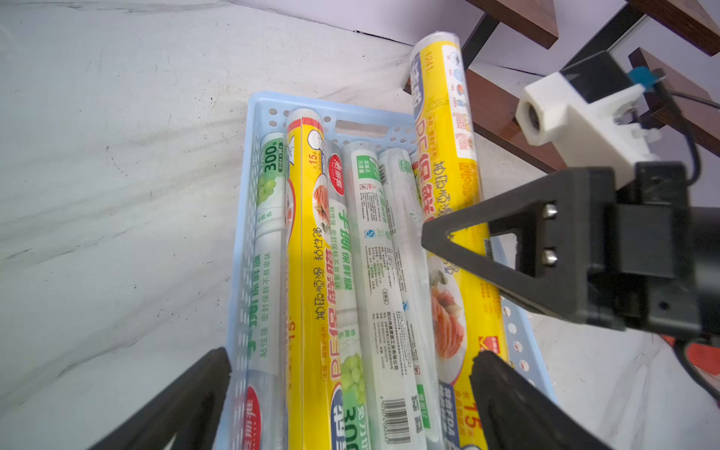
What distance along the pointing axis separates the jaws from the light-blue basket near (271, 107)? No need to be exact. Around 9 in
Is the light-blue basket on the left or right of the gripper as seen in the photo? Left
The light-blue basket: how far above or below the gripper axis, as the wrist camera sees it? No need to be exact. 3 in up
